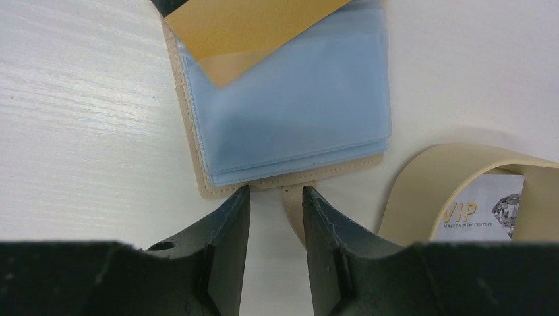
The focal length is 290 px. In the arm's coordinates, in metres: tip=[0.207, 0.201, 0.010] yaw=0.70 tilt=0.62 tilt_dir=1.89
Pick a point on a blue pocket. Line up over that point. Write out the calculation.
Blue pocket: at (297, 118)
Spot straight below the gripper: (272, 187)
Gap right in the image ≈ 0.010 m
Gap up in the image ≈ 0.038 m
Image right, in the arm's axes = (cos(yaw), sin(yaw)) = (cos(0.70), sin(0.70)) = (0.765, 0.644)
Image up, in the arm's axes = (-sin(yaw), cos(yaw)) = (-0.644, 0.765)
Move = gap right × image right + gap up × image up = 0.010 × (0.765, 0.644) + 0.038 × (-0.644, 0.765) = (-0.017, 0.036) m
Target = tip + move = (0.207, 0.201) + (-0.017, 0.036) = (0.190, 0.237) m
Distance to move = √((-0.017)² + 0.036²) = 0.040 m
Lined up already (within 0.02 m)? 0.040 ≥ 0.02, so no
